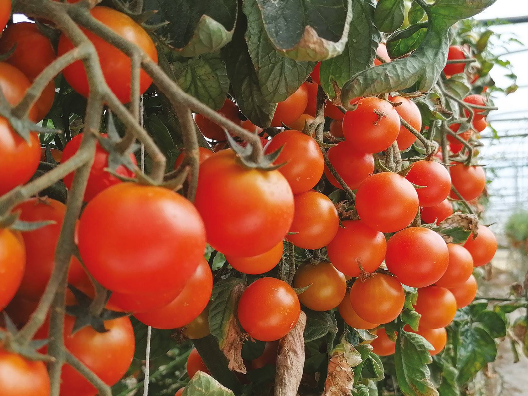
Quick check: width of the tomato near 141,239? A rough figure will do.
Somewhere near 0.03 m.
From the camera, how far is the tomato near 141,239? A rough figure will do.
I'd estimate 0.15 m.
